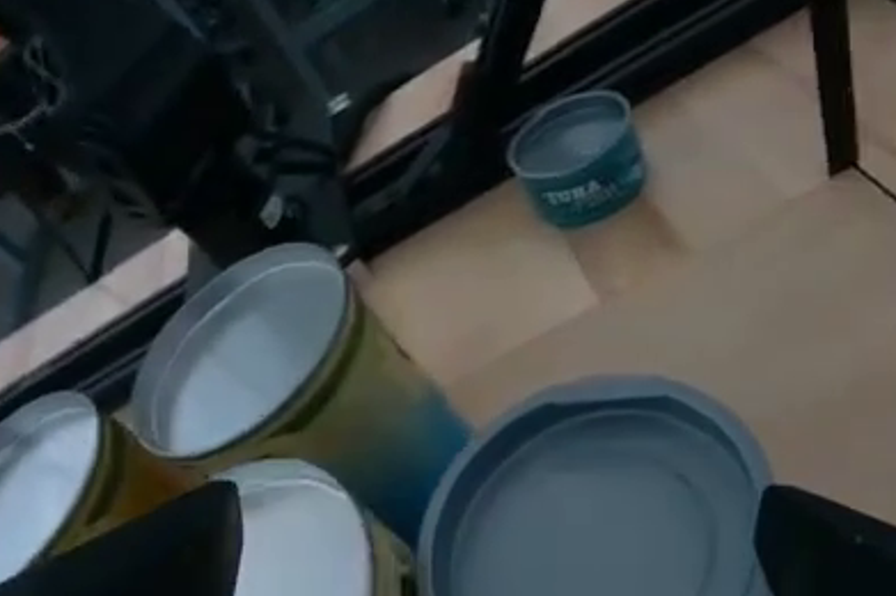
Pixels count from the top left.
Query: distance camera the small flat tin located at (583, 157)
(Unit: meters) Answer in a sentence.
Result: The small flat tin located at (583, 157) lies at roughly 0.363 m from the camera.
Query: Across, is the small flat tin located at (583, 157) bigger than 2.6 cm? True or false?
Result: True.
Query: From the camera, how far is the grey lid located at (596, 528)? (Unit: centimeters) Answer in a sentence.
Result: In this image, the depth of the grey lid located at (596, 528) is roughly 13.0 cm.
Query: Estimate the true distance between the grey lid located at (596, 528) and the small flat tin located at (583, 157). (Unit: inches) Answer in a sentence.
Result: Between the grey lid located at (596, 528) and the small flat tin located at (583, 157), the distance is 10.8 in.
